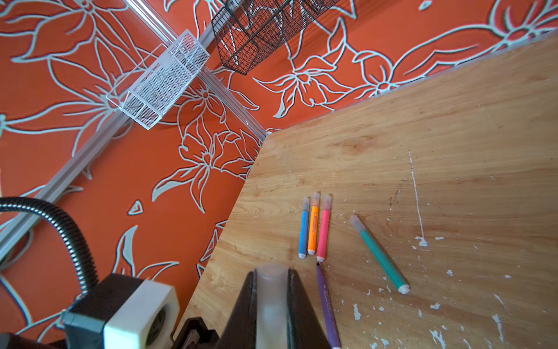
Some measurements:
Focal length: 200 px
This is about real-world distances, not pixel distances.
Give an estimate of the distance between the point at (459, 225) and the point at (310, 223). Round it.
Answer:
0.25 m
What's the z-distance of the point at (344, 327) from the camera? Round it.
Answer:
0.30 m
Give me the direct distance from the point at (344, 327) to the point at (421, 21). Round it.
Answer:
0.56 m
I'm trying to figure out how much farther back the point at (157, 222) is than the point at (459, 225). Any idea? Round it.
Answer:
0.32 m
Tell me the distance between the camera and the point at (310, 223). Round it.
Answer:
0.44 m
Is the point at (421, 21) less than 0.7 m out from the lens? True or false?
Answer:
true
